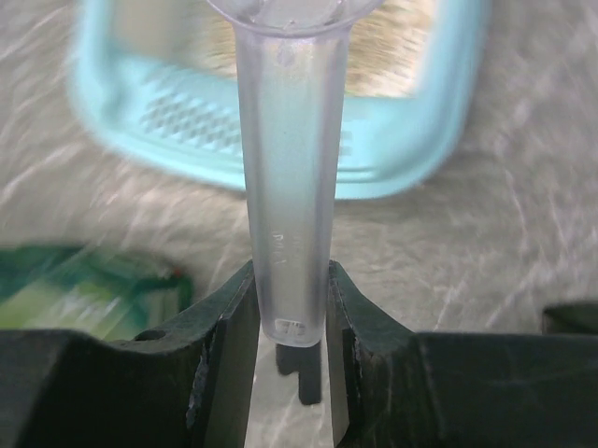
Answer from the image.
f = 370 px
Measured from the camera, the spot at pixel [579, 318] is 326 mm away.
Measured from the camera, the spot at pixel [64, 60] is 412 mm away.
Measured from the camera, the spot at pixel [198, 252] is 389 mm away.
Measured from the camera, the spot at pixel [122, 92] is 287 mm away.
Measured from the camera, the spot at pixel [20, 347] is 33 mm away.
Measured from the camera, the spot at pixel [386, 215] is 379 mm away.
